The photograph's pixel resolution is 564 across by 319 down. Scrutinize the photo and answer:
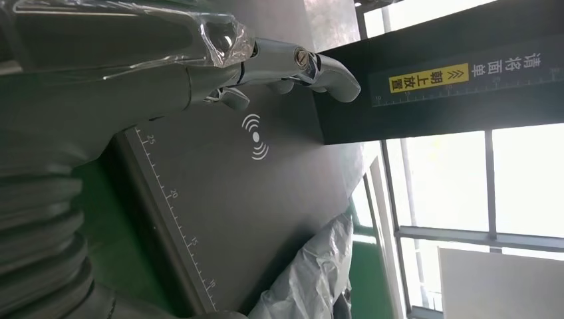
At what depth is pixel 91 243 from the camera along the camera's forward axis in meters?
0.188
